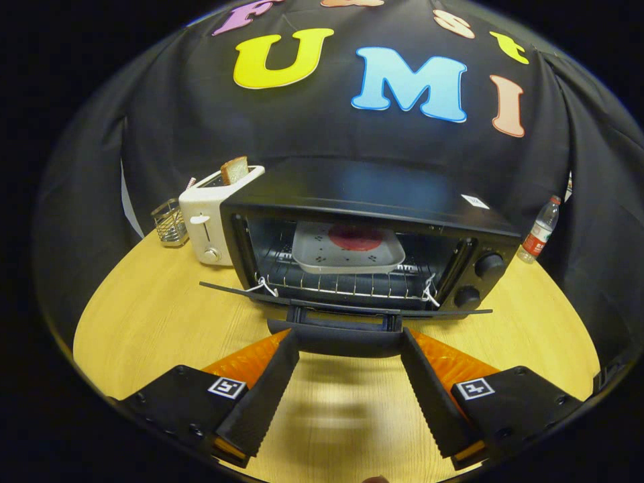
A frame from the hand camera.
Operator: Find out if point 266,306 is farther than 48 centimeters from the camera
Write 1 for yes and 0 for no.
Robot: 0
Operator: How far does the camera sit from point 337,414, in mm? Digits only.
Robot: 159
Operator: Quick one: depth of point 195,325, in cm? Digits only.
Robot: 25.9
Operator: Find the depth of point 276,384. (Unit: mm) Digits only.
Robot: 93
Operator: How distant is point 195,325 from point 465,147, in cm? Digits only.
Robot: 85.0
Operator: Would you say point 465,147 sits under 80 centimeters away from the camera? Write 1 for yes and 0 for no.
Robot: 1
